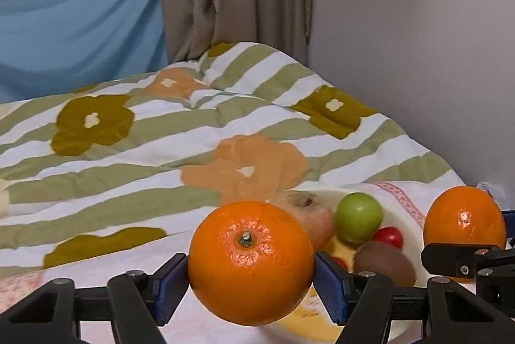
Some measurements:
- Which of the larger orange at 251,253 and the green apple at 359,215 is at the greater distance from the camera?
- The green apple is further away.
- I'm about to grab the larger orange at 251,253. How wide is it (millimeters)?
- Looks like 52 mm.
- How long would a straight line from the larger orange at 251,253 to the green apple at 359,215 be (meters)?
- My estimate is 0.234 m.
